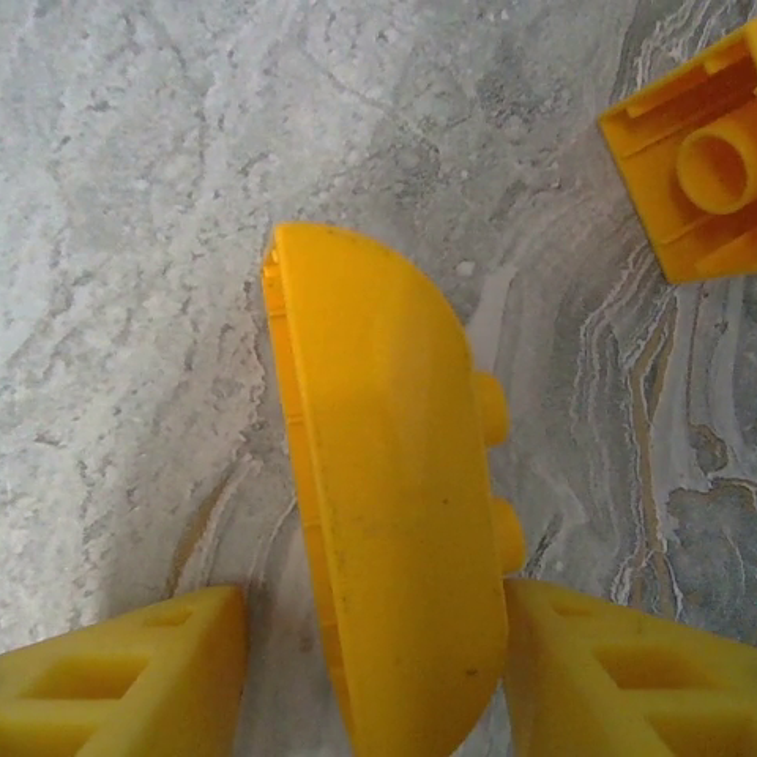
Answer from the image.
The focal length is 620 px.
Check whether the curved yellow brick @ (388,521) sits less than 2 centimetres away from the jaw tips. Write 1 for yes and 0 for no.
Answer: 0
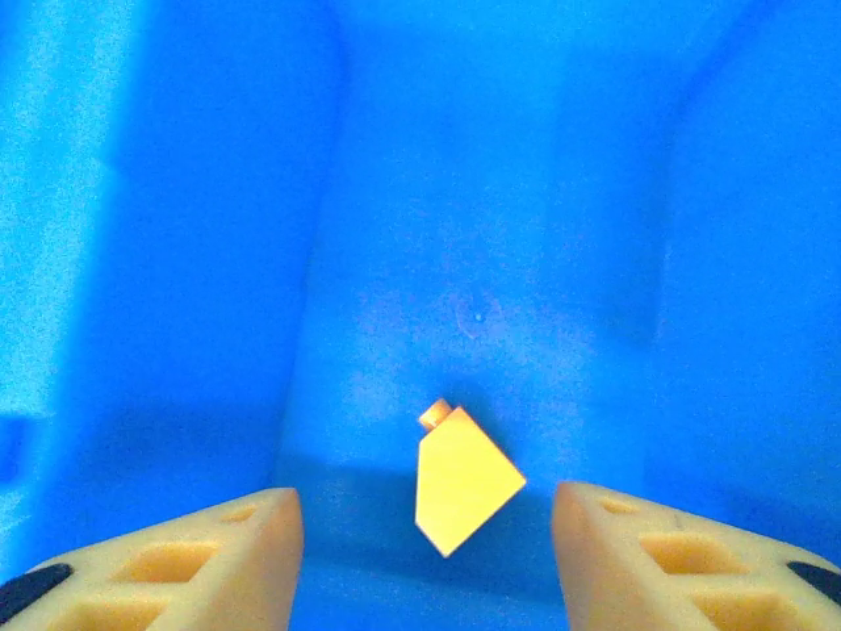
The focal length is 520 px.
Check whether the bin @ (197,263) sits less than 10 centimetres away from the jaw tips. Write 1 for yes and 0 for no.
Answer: 1
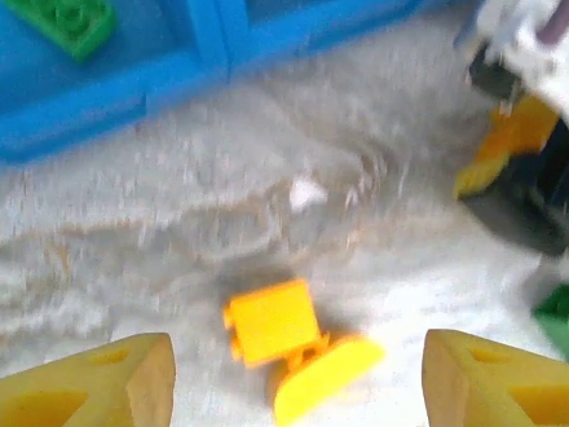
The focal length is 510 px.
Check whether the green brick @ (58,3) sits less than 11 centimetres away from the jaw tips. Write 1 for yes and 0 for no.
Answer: 0
